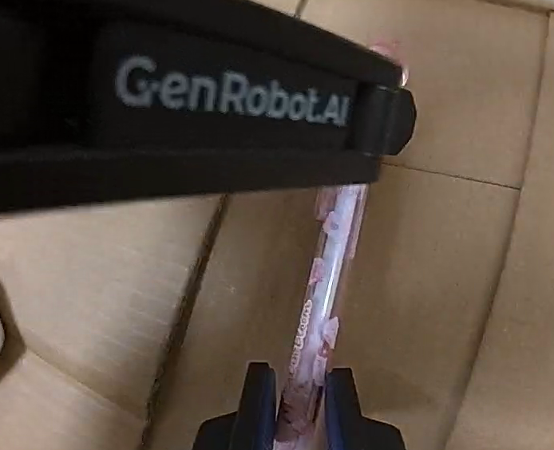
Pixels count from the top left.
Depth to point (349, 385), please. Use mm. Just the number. 108
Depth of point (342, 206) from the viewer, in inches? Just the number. 5.3
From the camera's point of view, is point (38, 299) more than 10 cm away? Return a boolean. true
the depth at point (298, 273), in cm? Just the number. 15.2
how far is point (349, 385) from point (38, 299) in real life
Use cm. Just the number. 14.8
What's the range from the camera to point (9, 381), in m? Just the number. 0.188
